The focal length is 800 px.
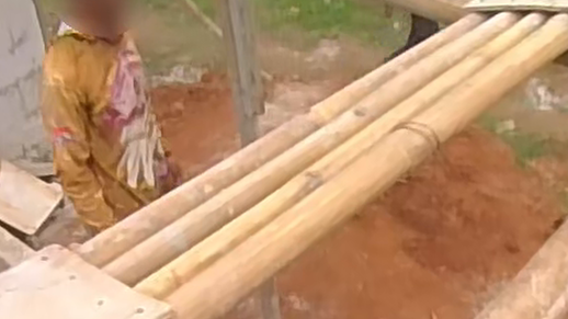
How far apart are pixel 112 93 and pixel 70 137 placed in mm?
184

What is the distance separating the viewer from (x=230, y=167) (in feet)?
3.882

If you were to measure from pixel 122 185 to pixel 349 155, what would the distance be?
152.9cm

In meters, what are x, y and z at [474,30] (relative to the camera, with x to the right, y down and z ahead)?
(0.351, -0.238, 1.479)

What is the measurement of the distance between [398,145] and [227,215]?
0.259m

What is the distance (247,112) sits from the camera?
244.8 centimetres

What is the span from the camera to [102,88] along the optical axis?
2.411m

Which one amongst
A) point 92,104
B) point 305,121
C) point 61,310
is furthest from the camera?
point 92,104

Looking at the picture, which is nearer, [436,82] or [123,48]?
[436,82]

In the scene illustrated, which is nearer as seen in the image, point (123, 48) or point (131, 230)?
point (131, 230)

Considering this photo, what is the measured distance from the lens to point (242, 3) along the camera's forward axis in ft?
7.406

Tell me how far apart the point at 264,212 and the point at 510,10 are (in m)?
0.715

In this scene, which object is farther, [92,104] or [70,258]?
[92,104]

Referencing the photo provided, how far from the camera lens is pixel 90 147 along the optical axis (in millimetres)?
2415

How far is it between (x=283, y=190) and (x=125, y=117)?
1447mm

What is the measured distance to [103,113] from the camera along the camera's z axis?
95.05 inches

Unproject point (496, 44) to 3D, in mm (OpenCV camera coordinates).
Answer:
(360, -195, 1359)

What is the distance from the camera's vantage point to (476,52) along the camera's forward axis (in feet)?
4.459

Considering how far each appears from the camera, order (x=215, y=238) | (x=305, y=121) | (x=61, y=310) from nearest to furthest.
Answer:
(x=61, y=310)
(x=215, y=238)
(x=305, y=121)

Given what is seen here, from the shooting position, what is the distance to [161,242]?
3.387ft

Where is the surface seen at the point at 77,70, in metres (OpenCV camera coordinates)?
(-0.599, -0.257, 2.334)

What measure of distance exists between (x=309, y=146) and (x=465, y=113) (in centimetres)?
23.3

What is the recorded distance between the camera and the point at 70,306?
915 millimetres
